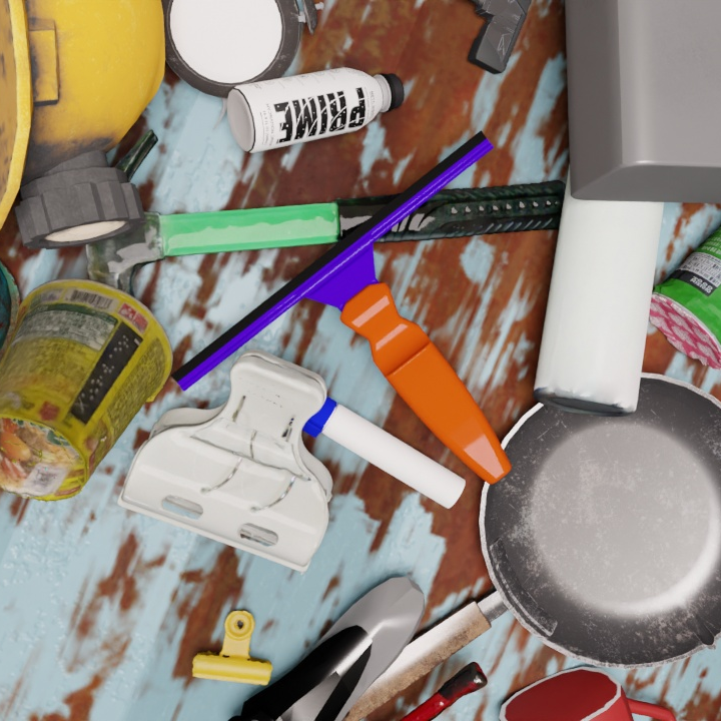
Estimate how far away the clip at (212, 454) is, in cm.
56.6
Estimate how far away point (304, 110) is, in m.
0.573
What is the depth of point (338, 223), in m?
0.598
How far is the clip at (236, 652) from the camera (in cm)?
61.9
